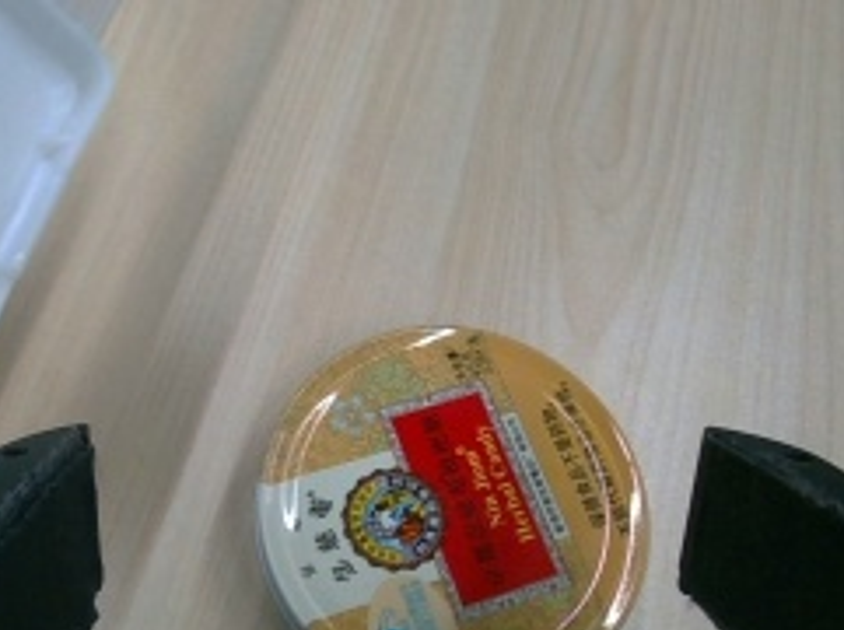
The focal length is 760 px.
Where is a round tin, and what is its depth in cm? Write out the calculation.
Position in the image: (453, 498)
Edge pixels: (260, 519), (646, 519)
Apparent span = 646 - 260 = 386 px
Actual span ~ 6.8 cm
Distance from the camera = focal length * actual span / apparent span = 760 * 6.8 / 386 = 13.4 cm
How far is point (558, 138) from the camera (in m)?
0.196
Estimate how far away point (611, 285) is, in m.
0.181
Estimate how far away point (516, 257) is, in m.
0.182
